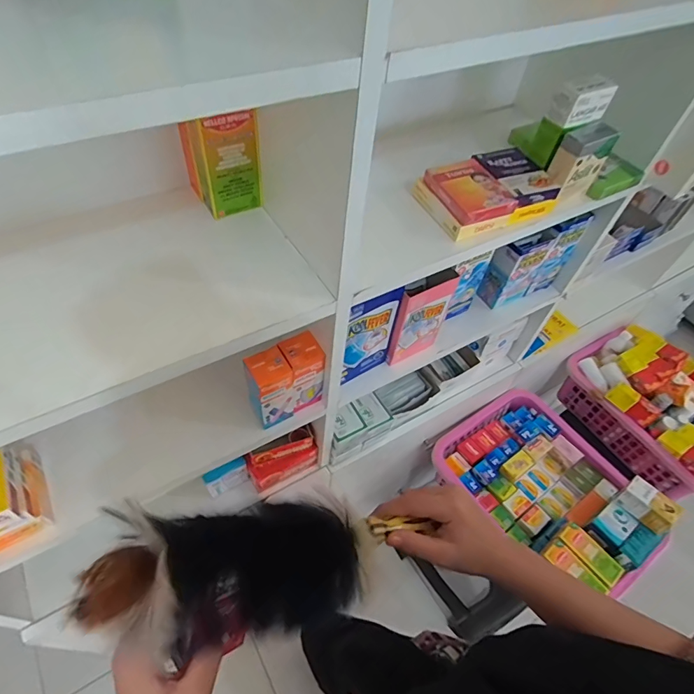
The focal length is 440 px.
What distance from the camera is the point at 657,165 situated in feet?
2.04

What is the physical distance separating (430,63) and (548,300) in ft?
2.00

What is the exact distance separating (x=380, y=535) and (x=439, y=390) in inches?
19.50

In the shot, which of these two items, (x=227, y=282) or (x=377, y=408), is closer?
(x=227, y=282)

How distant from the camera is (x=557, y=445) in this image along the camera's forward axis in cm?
95.9

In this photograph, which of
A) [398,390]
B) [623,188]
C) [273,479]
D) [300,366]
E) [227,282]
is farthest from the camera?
[398,390]

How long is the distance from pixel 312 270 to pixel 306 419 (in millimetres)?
240

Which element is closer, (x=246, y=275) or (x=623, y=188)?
(x=246, y=275)

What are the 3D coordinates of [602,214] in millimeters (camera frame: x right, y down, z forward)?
(396, -204, 700)

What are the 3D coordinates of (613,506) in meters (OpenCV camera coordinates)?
(0.512, 0.310, 0.852)

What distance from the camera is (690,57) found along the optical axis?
1.781 feet

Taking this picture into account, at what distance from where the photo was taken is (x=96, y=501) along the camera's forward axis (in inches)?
21.22

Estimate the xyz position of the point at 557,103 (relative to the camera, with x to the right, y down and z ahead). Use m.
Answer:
(0.245, -0.283, 0.529)

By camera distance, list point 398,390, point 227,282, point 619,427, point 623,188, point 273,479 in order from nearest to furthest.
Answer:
point 227,282, point 623,188, point 273,479, point 398,390, point 619,427

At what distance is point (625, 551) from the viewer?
798 mm

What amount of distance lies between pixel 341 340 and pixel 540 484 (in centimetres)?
66.5

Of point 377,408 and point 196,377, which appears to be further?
point 377,408

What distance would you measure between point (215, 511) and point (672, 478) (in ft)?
3.21

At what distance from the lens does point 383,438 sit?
82.4cm

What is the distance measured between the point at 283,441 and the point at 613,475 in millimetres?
694

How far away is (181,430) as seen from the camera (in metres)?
0.58

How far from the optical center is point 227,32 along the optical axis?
38.0cm

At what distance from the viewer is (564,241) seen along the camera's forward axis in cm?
71.1
